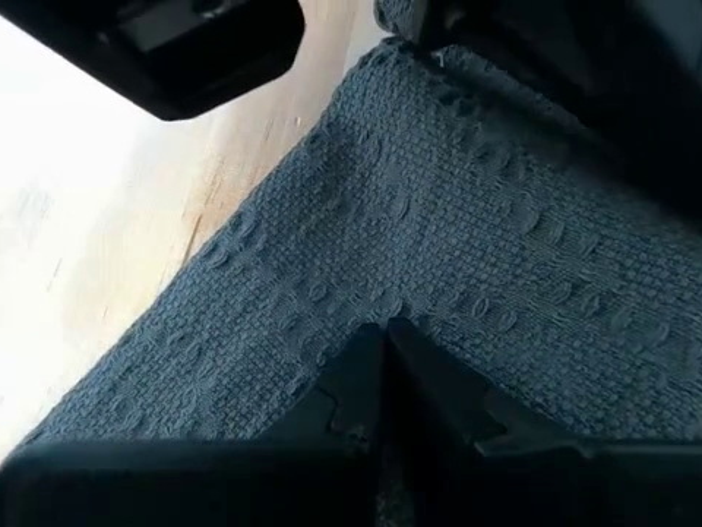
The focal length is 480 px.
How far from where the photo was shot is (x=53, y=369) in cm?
12.3

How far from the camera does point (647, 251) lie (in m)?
0.103

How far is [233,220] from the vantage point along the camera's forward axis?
0.122m

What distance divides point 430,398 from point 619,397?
48mm

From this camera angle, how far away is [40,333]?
129mm

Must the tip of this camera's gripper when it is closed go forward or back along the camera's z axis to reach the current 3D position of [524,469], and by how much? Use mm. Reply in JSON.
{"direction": "back", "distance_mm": 64}

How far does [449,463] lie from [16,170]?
16.0 cm

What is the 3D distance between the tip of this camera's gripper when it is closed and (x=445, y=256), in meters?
0.025

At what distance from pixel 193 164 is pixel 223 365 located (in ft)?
0.195

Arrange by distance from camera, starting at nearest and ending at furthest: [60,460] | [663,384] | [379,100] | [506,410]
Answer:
[60,460] < [506,410] < [663,384] < [379,100]

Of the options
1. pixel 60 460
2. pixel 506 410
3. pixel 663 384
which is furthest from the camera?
pixel 663 384

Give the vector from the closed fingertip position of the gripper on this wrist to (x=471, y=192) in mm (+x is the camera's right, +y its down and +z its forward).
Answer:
(20, -37, 6)

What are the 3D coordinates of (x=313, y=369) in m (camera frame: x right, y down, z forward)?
(-0.008, 0.024, 0.107)

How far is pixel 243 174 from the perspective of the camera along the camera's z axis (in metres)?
0.129

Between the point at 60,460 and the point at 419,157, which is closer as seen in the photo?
the point at 60,460

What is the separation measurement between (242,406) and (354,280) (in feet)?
0.127

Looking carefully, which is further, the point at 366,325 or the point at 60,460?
the point at 366,325

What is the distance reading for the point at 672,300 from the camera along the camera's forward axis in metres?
0.099

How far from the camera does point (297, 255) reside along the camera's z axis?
11.8cm

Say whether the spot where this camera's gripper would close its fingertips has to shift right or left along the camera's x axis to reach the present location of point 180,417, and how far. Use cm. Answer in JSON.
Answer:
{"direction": "left", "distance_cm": 4.8}

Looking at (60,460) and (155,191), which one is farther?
(155,191)

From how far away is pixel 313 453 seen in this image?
1.36 inches

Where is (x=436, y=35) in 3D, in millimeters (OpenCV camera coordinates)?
(22, -59, 122)

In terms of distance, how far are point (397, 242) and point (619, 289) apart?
50 millimetres

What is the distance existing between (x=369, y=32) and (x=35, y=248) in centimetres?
11.6

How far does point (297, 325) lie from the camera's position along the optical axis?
11.2 cm

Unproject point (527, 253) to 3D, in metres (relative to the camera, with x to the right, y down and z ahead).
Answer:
(0.040, -0.002, 0.109)
